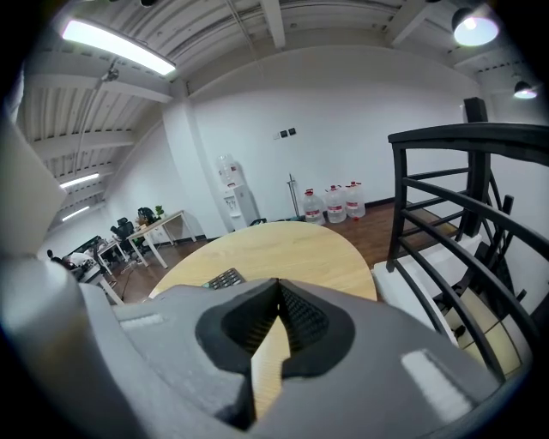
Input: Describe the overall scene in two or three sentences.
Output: The photo shows a white-walled indoor room with a dark wooden floor and exposed ceiling beams, seen through a wide-angle lens. A round, light wood table stands in front of the gripper, with a water dispenser and several large water bottles near the wall behind it. A black railing is on the right, and desks and chairs are in the background on the left.
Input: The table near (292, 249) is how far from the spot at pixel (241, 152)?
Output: 1.8 meters.
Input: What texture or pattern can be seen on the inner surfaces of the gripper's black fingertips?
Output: They have a fine, grid-like textured pattern.
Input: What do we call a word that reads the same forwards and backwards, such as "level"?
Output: It is called a palindrome.
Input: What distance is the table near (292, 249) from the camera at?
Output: 0.4 meters.
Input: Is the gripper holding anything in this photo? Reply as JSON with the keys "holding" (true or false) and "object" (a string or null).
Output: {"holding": false, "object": null}
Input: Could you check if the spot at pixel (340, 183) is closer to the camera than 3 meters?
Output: Yes.
